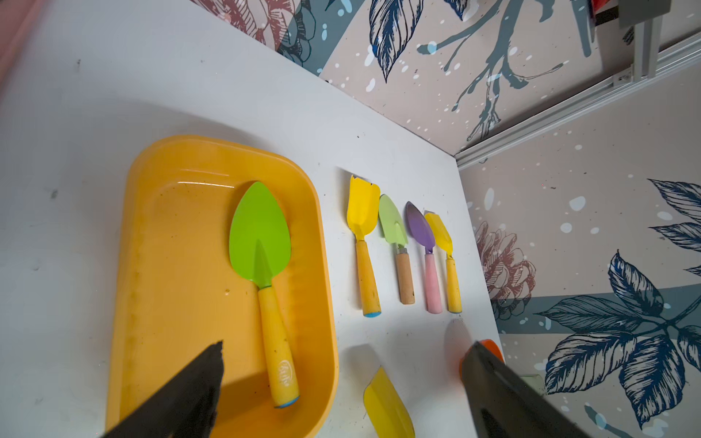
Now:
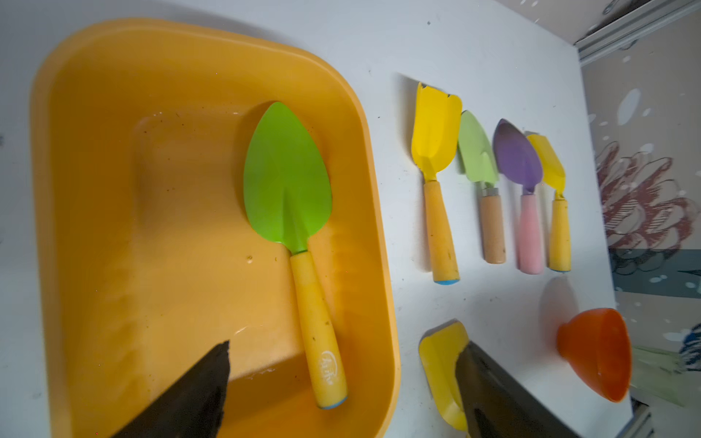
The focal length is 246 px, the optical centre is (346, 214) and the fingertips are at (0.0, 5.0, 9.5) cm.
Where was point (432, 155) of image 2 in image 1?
[361, 223]
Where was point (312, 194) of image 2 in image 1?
[277, 246]
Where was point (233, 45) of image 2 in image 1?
[238, 150]
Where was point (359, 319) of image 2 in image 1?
[308, 340]
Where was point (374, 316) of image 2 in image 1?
[320, 335]
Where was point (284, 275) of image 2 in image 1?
[253, 305]
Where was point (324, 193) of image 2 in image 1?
[285, 246]
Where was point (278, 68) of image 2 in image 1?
[264, 164]
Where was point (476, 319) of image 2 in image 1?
[397, 350]
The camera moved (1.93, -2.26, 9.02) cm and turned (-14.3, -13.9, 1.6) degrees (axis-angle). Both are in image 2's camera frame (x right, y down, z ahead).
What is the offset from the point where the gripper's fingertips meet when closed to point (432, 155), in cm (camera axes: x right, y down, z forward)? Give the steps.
In image 1: (361, 223)
Lens distortion: small
Corrected for the turn = (361, 223) rotated by (14.3, 13.9, -1.6) degrees = (424, 158)
Shift in x = 424 - 432 = -8 px, too small to triangulate
Depth ≈ 27.6 cm
Right of the camera ≈ 9.7 cm
Down from the camera ≈ -6.2 cm
From the fingertips = (right, down, depth) - fingertips = (9.7, -6.2, 27.6) - (0.0, 5.0, 9.5) = (9.7, -11.2, 18.1) cm
Is that point where the fingertips would close? no
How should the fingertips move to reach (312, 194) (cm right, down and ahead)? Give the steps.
In image 1: (277, 246)
Lens distortion: small
Corrected for the turn = (277, 246) rotated by (14.3, 13.9, -1.6) degrees = (339, 185)
Shift in x = 339 - 312 = 27 px
Pixels from centre = 339 - 346 = -7 px
Depth = (focal length * move right - pixels from centre * move ahead) / shift = (246 * 1.93 - (-7) * 9.02) / 27 = (474.78 - (-63.14)) / 27 = 537.92 / 27 = 19.9 cm
Right of the camera = (x - centre x) * depth / focal length = (312 - 346) * 19.9 / 246 = -2.8 cm
Down from the camera = (y - centre y) * depth / focal length = (194 - 214) * 19.9 / 246 = -1.6 cm
From the fingertips = (right, down, depth) - fingertips = (-2.8, -1.6, 19.9) - (0.0, 5.0, 9.5) = (-2.8, -6.6, 10.4) cm
Is that point where the fingertips would close? no
